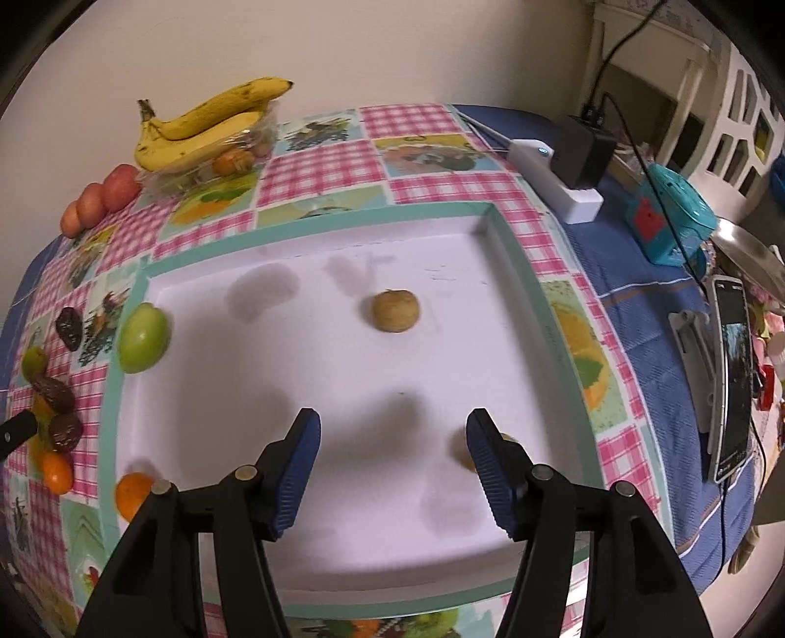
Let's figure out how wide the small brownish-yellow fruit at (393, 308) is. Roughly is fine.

Roughly 3 cm.

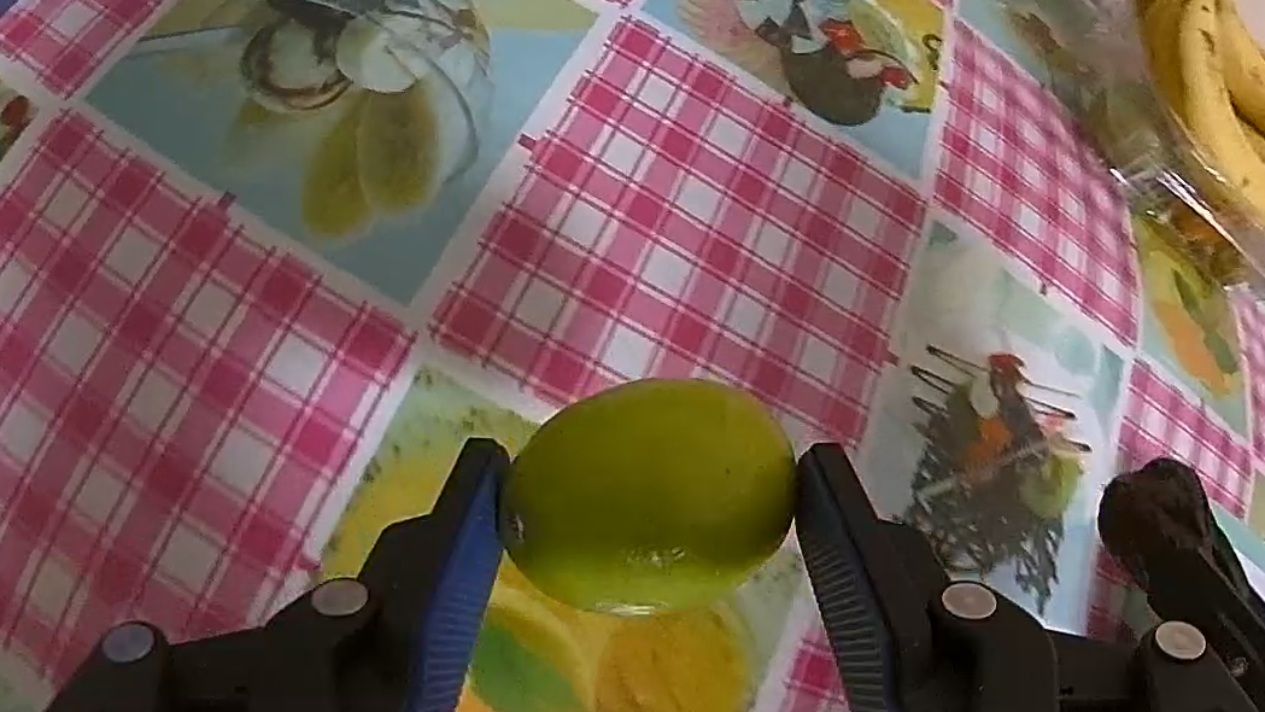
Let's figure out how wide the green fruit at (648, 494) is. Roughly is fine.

Roughly 4 cm.

